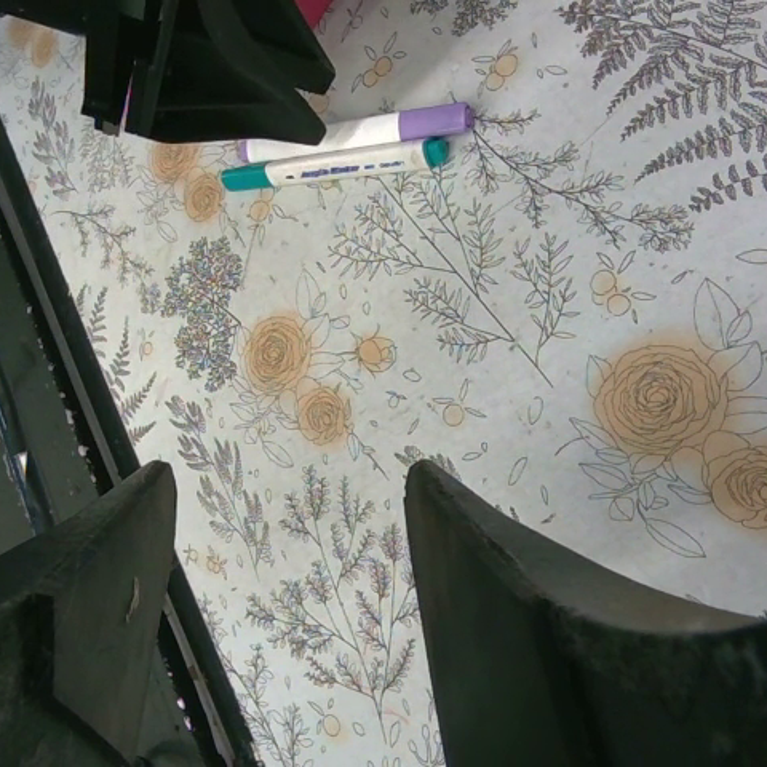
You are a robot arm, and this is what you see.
- how far the teal-capped marker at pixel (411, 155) from gripper fingers
In inches, please.
- 8.0 in
